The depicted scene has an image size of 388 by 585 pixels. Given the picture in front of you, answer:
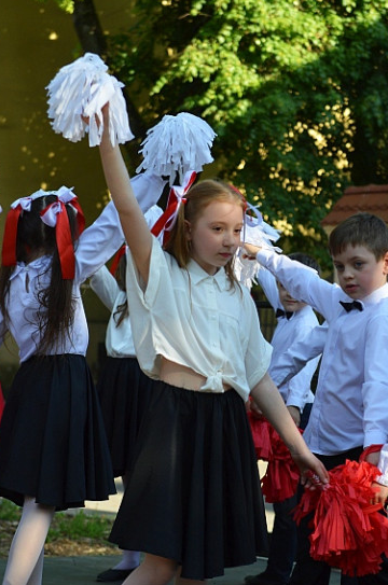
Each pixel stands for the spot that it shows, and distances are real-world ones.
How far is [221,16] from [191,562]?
2870 centimetres

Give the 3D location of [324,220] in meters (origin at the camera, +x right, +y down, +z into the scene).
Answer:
(1.65, -0.91, 33.19)

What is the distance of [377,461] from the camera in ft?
31.1

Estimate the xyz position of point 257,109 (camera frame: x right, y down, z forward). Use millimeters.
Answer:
(876, -2545, 36551)

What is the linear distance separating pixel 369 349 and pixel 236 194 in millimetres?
1526

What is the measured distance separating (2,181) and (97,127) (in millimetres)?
36040

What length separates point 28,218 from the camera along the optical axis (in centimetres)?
1039

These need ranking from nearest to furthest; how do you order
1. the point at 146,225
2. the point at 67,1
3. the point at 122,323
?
the point at 146,225 → the point at 122,323 → the point at 67,1

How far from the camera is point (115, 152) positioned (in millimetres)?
8142

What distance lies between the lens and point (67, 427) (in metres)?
10.3

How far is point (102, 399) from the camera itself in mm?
13380

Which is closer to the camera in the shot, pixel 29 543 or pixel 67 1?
pixel 29 543

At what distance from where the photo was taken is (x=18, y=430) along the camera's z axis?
1022cm

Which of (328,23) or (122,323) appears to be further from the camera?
(328,23)

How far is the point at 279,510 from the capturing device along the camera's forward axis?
45.1ft

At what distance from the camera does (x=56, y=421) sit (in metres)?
10.2

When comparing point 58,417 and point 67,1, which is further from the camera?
point 67,1

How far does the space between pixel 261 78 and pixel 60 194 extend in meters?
27.1

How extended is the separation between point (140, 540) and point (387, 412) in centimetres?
173

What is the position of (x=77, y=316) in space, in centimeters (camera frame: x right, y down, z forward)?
(-46, 9, 1032)

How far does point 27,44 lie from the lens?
43543mm

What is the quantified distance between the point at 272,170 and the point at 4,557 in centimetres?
2490

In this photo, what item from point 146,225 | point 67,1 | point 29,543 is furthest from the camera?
point 67,1
